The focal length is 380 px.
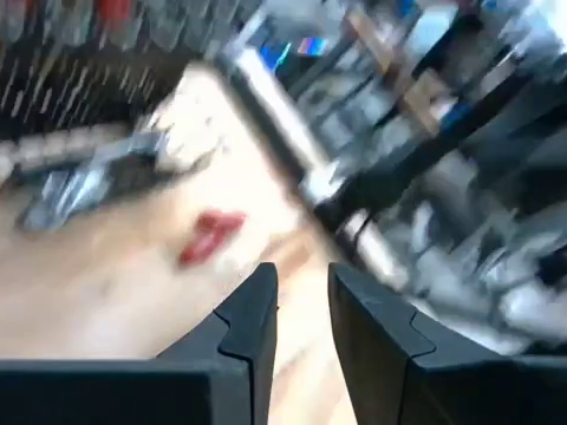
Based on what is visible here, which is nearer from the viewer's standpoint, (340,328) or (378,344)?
(378,344)

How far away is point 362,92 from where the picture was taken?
327.5 cm

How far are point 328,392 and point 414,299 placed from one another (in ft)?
0.806

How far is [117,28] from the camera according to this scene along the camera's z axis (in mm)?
306

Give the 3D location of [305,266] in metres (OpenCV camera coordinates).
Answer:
(0.036, 0.090, 0.640)

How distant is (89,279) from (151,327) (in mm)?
81

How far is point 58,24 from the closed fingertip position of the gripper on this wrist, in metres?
0.270

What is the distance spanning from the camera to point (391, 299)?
0.273 feet

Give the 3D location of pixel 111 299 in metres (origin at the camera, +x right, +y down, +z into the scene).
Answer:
(-0.174, 0.088, 0.379)

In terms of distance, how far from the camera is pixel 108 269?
1.288 ft

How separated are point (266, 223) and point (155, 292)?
0.794 feet

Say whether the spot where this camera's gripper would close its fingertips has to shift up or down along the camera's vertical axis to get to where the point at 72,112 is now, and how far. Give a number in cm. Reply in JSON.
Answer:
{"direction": "up", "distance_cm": 11.9}

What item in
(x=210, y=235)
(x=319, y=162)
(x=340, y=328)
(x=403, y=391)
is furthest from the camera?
(x=319, y=162)

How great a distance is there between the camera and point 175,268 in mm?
453

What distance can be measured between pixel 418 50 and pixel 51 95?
2020mm

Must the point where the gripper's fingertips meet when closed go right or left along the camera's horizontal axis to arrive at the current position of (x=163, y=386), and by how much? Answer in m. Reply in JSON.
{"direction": "left", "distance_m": 0.018}

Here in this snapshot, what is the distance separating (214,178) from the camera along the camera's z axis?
58.5cm

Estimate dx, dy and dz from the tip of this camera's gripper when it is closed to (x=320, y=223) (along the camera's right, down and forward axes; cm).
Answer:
(6.4, 0.2, 62.4)

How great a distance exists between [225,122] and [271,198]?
161 mm

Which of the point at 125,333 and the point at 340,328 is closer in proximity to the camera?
the point at 340,328

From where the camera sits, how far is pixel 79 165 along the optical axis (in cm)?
37.9

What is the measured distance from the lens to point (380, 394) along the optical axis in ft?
0.232

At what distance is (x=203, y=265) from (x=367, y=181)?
31.2 centimetres

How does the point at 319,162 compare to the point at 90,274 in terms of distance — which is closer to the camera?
the point at 90,274

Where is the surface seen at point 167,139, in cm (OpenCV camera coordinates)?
(-15.1, -9.4, 49.1)

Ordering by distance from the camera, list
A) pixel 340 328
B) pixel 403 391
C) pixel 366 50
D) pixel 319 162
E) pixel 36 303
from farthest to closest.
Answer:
pixel 366 50 → pixel 319 162 → pixel 36 303 → pixel 340 328 → pixel 403 391

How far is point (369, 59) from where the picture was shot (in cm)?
189.6
